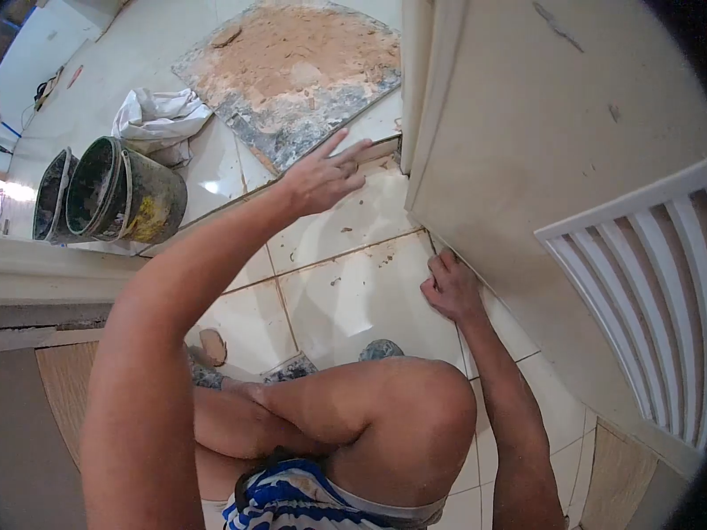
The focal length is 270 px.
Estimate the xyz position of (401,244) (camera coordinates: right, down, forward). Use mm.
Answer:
(87, -37, 489)

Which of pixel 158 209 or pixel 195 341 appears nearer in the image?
pixel 158 209

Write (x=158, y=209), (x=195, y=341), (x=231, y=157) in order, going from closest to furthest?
(x=158, y=209) → (x=231, y=157) → (x=195, y=341)

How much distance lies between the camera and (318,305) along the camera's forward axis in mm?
500

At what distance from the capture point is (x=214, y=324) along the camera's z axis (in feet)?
1.71

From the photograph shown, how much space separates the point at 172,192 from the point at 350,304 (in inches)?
15.90

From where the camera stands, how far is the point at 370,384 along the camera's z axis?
30.2 centimetres

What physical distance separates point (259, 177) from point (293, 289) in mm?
220

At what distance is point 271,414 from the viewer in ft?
1.29

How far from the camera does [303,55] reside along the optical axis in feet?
1.45

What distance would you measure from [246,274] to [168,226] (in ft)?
0.62

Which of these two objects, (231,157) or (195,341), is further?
(195,341)

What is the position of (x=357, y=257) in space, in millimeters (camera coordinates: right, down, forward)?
(7, -13, 497)

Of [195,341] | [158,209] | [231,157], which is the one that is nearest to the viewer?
[158,209]

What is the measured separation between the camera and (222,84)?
45.6 centimetres

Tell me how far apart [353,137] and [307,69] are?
0.19 m

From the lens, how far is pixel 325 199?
38.8cm

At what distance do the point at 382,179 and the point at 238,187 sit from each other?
0.27 m

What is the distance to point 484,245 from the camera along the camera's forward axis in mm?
442

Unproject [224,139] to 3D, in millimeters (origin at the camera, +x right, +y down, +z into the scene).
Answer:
(-253, -257, 462)

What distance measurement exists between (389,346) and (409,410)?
15.7cm

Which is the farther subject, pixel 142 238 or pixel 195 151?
pixel 195 151

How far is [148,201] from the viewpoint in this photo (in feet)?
1.17
